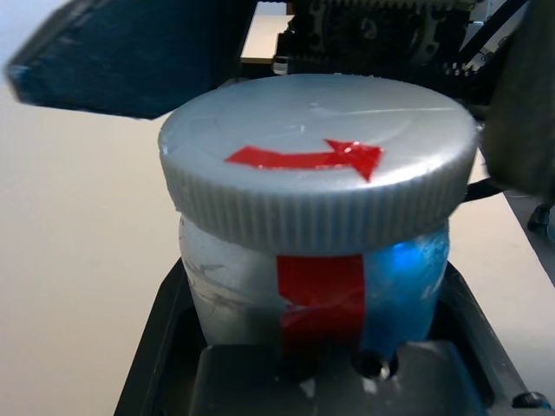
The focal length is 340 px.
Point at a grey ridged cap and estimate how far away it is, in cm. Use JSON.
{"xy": [288, 211], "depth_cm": 5.6}
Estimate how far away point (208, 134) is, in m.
0.069
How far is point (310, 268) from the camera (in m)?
0.063
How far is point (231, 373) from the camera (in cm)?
6.1
